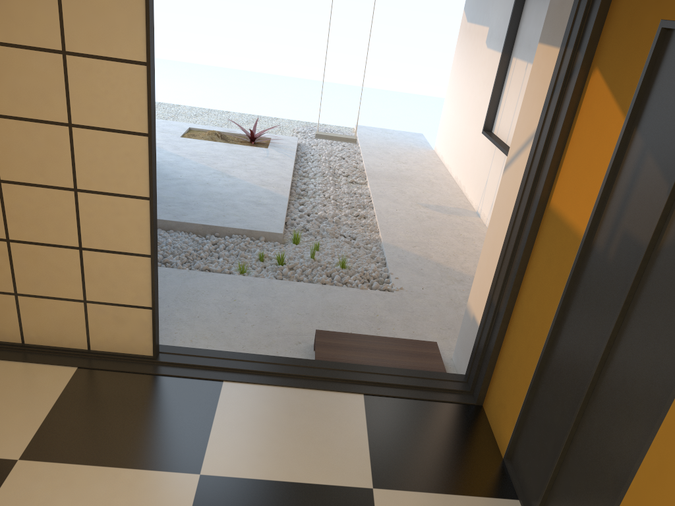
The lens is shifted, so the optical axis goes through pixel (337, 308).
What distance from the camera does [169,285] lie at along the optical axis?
373 cm

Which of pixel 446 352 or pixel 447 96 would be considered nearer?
pixel 446 352

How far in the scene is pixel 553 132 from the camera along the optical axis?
7.42ft

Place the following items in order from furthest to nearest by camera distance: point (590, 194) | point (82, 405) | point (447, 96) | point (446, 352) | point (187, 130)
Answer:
1. point (447, 96)
2. point (187, 130)
3. point (446, 352)
4. point (82, 405)
5. point (590, 194)

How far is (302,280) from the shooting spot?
410 cm

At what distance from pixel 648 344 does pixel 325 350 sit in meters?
1.77

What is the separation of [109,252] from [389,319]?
5.98 feet

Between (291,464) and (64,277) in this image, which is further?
(64,277)

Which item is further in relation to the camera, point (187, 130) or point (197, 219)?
point (187, 130)

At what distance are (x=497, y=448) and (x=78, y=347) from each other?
1975 mm

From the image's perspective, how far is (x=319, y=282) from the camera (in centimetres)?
406

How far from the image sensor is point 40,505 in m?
1.98

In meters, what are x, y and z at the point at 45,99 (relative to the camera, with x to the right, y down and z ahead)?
(-1.10, -0.79, 2.20)

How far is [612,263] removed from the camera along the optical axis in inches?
72.9

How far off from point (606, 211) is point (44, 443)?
2.20 meters

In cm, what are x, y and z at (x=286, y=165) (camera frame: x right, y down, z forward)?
(-56, -155, 633)

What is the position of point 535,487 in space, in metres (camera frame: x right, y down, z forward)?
(0.75, 0.69, 2.22)

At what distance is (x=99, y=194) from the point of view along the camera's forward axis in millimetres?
2384

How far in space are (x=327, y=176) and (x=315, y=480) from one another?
4700mm

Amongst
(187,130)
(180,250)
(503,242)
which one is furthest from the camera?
(187,130)

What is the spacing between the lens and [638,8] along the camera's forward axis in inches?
71.5

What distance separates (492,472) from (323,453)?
71 centimetres

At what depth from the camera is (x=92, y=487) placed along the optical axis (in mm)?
2078
